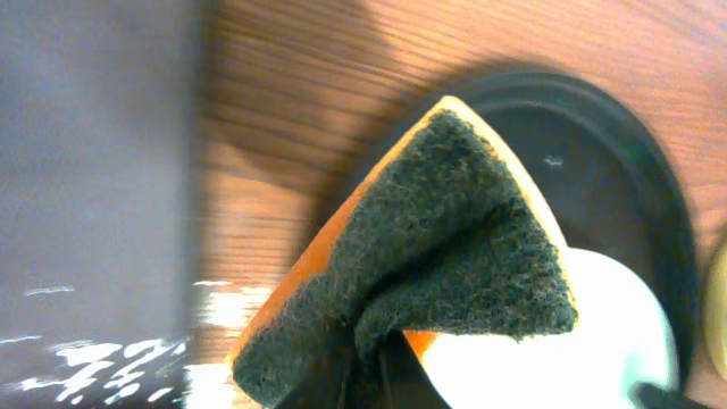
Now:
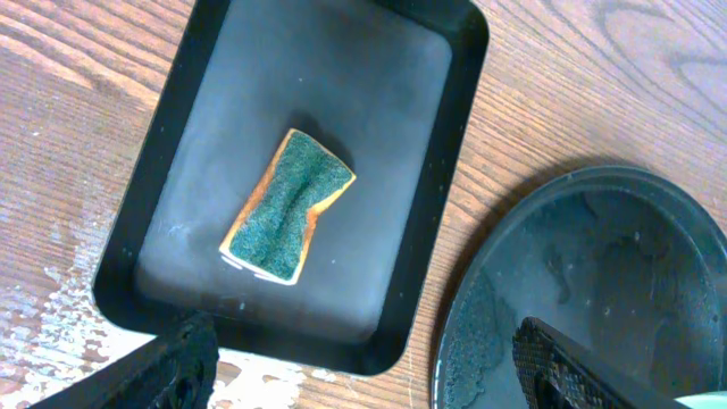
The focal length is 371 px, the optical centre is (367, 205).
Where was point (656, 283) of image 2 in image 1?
[582, 214]
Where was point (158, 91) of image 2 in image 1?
out of view
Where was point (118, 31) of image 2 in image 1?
out of view
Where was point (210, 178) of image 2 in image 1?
out of view
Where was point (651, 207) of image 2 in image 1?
[562, 118]
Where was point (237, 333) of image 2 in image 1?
out of view
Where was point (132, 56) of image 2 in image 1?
out of view
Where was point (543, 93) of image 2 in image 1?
out of view
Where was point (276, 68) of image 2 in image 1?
out of view
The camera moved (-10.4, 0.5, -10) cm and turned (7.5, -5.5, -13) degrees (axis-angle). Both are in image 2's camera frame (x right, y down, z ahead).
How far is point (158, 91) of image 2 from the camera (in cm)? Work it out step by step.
In image 1: out of view, so can't triangulate
Estimated depth ≈ 24.1 cm
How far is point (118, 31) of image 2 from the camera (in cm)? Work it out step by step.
In image 1: out of view, so can't triangulate
Estimated depth ≈ 23.5 cm
